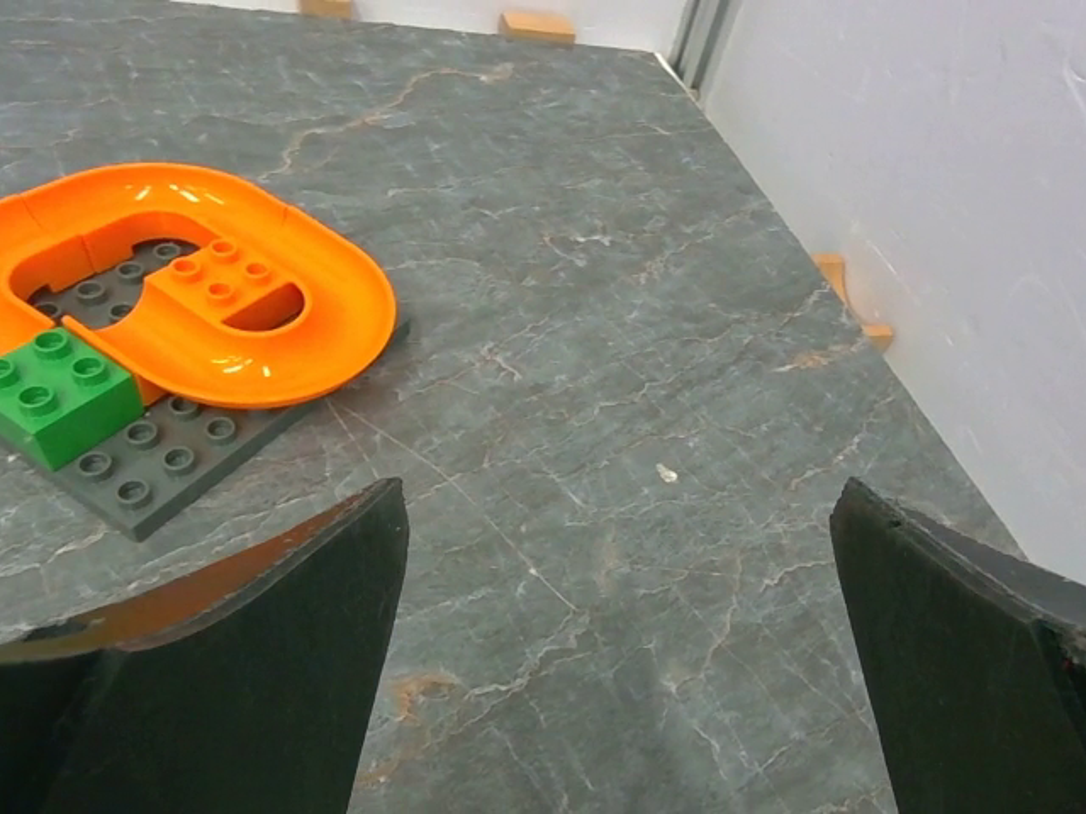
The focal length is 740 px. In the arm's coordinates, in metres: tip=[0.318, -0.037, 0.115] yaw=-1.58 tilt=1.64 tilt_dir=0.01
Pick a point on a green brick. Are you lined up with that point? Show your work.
Green brick: pixel (53, 397)
Going straight down, the gripper lands at: (535, 692)
Gap right in the image ≈ -0.153 m
Gap up in the image ≈ 0.058 m
Image right, in the arm's axes = (cos(yaw), sin(yaw)) = (cos(-1.58), sin(-1.58)) = (-0.009, -1.000)
Image up, in the arm's axes = (-sin(yaw), cos(yaw)) = (1.000, -0.009)
Move = gap right × image right + gap up × image up = -0.153 × (-0.009, -1.000) + 0.058 × (1.000, -0.009) = (0.059, 0.152) m
New position = tip + move = (0.318, -0.037) + (0.059, 0.152) = (0.377, 0.115) m
Distance to move = √(0.059² + 0.152²) = 0.163 m
Lined up (within 0.02 m)? 0.163 ≥ 0.02, so no
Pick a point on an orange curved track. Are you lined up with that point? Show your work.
Orange curved track: pixel (209, 343)
Going straight down, the gripper lands at: (535, 692)
Gap right in the image ≈ -0.124 m
Gap up in the image ≈ 0.096 m
Image right, in the arm's axes = (cos(yaw), sin(yaw)) = (cos(-1.58), sin(-1.58)) = (-0.009, -1.000)
Image up, in the arm's axes = (-sin(yaw), cos(yaw)) = (1.000, -0.009)
Move = gap right × image right + gap up × image up = -0.124 × (-0.009, -1.000) + 0.096 × (1.000, -0.009) = (0.097, 0.123) m
New position = tip + move = (0.318, -0.037) + (0.097, 0.123) = (0.415, 0.086) m
Distance to move = √(0.097² + 0.123²) = 0.157 m
Lined up (within 0.02 m)? 0.157 ≥ 0.02, so no
